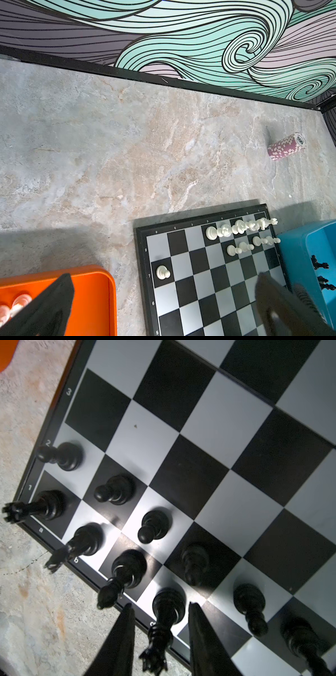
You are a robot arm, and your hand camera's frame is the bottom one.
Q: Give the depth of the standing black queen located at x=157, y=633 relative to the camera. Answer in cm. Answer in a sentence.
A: The z-distance from the camera to the standing black queen located at x=157, y=633 is 8.9 centimeters.
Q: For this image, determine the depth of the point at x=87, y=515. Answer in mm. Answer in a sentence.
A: From the lens, the point at x=87, y=515 is about 118 millimeters away.
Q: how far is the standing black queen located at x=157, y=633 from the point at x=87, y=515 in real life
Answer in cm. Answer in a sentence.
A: Taking depth into account, the point at x=87, y=515 and the standing black queen located at x=157, y=633 are 7.4 centimeters apart.
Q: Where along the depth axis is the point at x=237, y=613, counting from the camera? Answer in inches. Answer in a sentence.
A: The point at x=237, y=613 has a depth from the camera of 4.3 inches.
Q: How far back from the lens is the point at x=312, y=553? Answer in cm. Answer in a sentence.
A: Looking through the camera, the point at x=312, y=553 is about 9.8 centimeters away.
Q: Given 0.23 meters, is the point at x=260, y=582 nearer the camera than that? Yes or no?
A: Yes.
